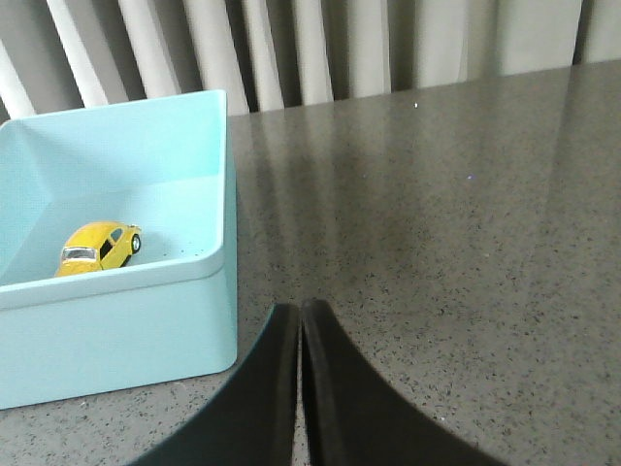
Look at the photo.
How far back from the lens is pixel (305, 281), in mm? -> 397 mm.
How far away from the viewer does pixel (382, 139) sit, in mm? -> 618 mm.
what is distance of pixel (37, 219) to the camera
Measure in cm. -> 52.9 cm.
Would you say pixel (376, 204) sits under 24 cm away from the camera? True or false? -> False.
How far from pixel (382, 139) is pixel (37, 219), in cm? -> 41.7 cm.
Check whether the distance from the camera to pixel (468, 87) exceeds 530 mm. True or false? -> True.
